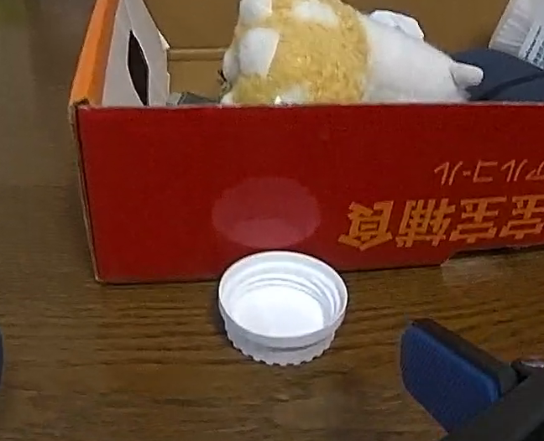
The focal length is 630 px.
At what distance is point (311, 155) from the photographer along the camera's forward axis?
0.20 metres

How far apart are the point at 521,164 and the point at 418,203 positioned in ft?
0.14

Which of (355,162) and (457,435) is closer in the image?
(457,435)

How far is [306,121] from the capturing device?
0.619 feet

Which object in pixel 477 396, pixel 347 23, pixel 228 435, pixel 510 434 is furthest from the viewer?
pixel 347 23

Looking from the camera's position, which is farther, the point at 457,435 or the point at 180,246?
the point at 180,246

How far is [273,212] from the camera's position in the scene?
0.686ft

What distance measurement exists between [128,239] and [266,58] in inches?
3.24

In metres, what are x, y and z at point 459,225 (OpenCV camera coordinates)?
(0.070, 0.003, 0.227)

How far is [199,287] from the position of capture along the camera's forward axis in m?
0.23

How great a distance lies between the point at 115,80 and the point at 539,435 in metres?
0.20

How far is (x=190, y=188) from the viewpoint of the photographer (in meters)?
0.20

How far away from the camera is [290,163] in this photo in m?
0.20

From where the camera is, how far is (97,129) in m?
0.18

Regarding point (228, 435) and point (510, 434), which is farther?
point (228, 435)

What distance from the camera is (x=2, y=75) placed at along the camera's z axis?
0.39m

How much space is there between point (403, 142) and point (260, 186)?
48 millimetres

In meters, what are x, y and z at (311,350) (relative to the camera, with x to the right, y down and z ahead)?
(0.013, 0.042, 0.197)

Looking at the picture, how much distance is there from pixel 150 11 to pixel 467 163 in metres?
0.25

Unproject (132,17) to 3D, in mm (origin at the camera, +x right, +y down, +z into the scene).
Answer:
(-74, -108, 316)

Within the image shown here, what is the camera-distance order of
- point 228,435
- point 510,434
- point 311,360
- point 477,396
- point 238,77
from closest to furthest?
point 510,434, point 477,396, point 228,435, point 311,360, point 238,77

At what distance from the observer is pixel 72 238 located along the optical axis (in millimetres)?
247

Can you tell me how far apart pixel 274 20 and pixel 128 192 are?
10.7 cm
